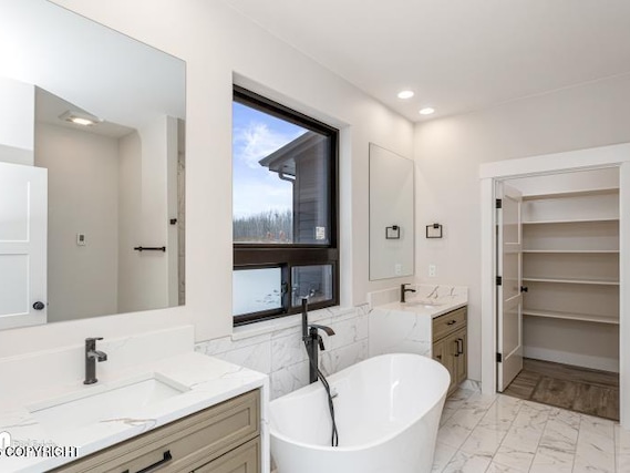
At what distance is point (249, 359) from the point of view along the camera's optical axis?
217 centimetres

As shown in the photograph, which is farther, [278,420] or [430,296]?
[430,296]

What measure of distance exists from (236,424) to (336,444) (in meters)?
1.21

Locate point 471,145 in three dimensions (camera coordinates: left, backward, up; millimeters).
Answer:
(-1525, -3614, 887)

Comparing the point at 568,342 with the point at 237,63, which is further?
the point at 568,342

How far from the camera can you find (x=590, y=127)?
3.03m

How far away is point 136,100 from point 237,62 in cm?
65

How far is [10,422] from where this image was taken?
1.11 metres

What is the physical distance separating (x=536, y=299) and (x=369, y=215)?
9.11 ft

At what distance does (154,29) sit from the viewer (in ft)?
5.73

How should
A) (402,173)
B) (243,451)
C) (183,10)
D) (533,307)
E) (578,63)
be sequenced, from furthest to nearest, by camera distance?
(533,307)
(402,173)
(578,63)
(183,10)
(243,451)

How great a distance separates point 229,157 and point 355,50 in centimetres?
122

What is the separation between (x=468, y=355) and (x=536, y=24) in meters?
2.79

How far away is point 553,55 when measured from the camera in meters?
2.62

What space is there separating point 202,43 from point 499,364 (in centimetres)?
360

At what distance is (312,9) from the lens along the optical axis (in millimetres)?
2096

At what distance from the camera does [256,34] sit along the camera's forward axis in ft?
7.31

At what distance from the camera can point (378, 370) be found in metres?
2.75

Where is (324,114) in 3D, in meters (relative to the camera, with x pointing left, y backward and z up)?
(-0.08, -2.78, 0.92)

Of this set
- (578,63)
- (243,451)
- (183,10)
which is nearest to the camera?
(243,451)

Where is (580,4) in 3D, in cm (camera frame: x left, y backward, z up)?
(-148, -206, 129)

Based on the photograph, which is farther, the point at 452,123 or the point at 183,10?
the point at 452,123

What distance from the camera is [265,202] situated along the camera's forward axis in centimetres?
253
